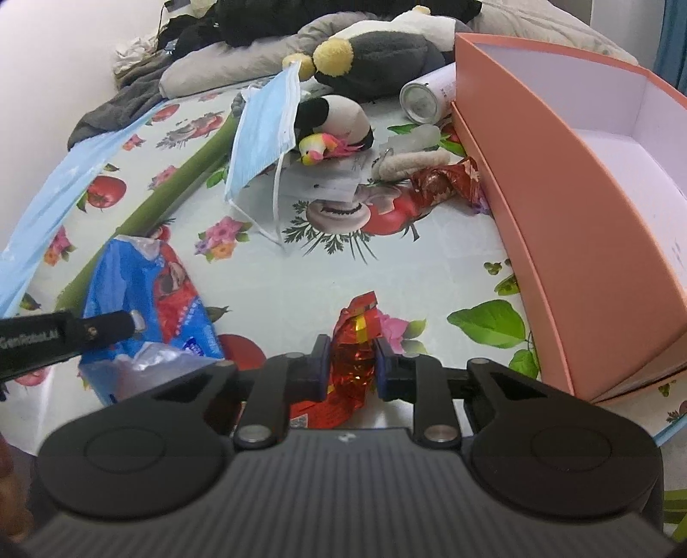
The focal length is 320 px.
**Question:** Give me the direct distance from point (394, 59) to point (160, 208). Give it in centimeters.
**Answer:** In the real scene, point (394, 59) and point (160, 208) are separated by 32.7 centimeters, point to point.

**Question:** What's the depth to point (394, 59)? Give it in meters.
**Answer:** From the viewpoint of this photo, point (394, 59) is 0.332 meters away.

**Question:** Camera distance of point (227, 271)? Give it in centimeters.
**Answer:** From where the picture was taken, point (227, 271) is about 25.4 centimeters away.

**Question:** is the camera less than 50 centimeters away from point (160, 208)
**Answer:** yes

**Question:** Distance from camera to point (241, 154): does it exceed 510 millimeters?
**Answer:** no

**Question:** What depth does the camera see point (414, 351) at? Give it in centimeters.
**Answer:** The distance between the lens and point (414, 351) is 18.9 centimeters.

